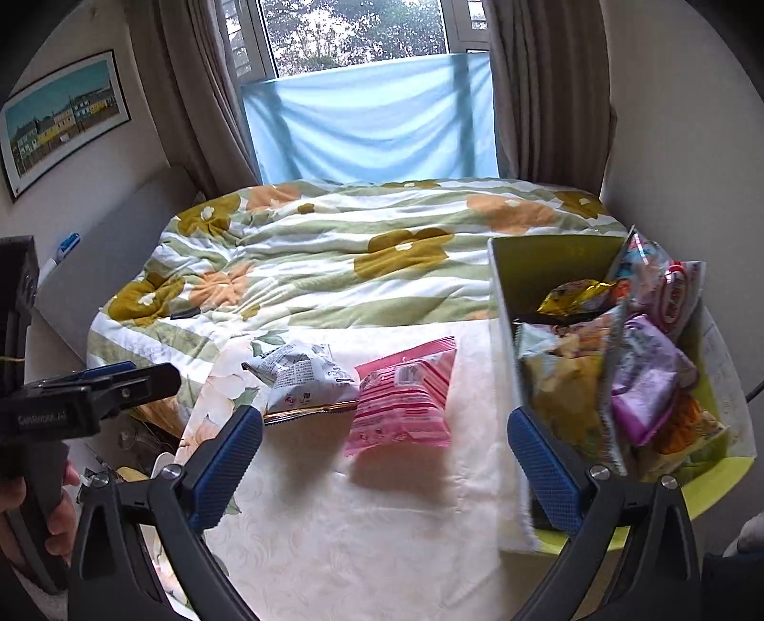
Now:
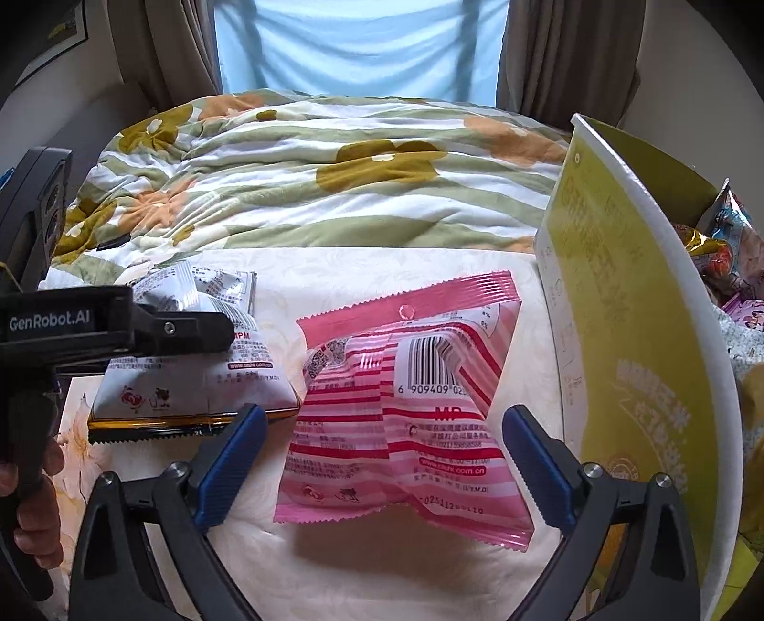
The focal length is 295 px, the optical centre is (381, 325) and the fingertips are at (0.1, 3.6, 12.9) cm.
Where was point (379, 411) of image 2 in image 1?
[389, 393]
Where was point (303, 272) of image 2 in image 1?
[355, 343]
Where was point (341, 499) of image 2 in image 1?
[375, 438]
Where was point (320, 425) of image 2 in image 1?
[367, 402]
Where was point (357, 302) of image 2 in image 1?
[383, 356]
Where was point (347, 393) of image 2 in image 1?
[377, 388]
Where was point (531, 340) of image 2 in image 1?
[480, 369]
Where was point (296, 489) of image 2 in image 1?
[356, 437]
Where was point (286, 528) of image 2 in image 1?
[348, 465]
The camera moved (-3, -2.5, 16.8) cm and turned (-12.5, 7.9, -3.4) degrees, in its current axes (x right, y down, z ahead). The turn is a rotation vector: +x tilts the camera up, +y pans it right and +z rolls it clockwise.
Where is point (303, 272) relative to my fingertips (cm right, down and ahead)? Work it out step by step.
Same point in image 1: (355, 343)
Lens distortion: too large to triangulate
Estimated depth ≈ 21.9 cm
Right of the camera ≈ -6.0 cm
Down from the camera ≈ -4.1 cm
From the fingertips = (right, down, depth) - fingertips = (-6.0, -4.1, 21.9) - (0.1, 3.6, 12.9) = (-6.1, -7.7, 9.0) cm
Between the fingers? no
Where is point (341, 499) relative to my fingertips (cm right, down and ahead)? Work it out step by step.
Same point in image 1: (375, 438)
Lens distortion: too large to triangulate
Estimated depth ≈ 10.9 cm
Right of the camera ≈ -1.7 cm
Down from the camera ≈ 7.4 cm
From the fingertips = (right, down, depth) - fingertips = (-1.7, 7.4, 10.9) - (0.1, 3.6, 12.9) = (-1.8, 3.8, -2.0) cm
Between the fingers? no
